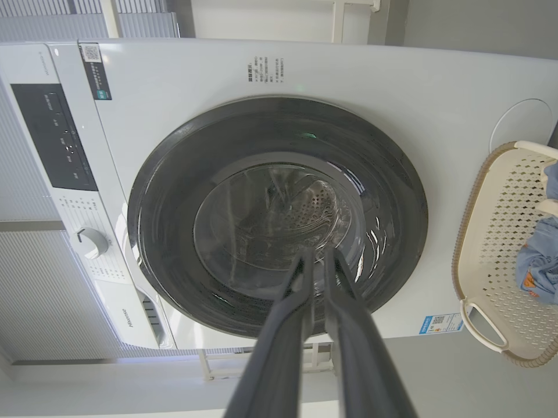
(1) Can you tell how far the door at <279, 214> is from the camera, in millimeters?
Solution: About 515 millimeters.
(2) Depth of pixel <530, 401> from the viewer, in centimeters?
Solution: Approximately 45.6 centimeters.
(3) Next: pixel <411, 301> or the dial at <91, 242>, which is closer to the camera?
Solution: Looks like the dial at <91, 242>.
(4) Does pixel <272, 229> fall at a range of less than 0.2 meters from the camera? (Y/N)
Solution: N
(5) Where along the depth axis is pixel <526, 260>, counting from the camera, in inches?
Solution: Roughly 15.6 inches from the viewpoint.
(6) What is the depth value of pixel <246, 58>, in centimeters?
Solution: Looks like 35.1 centimeters.
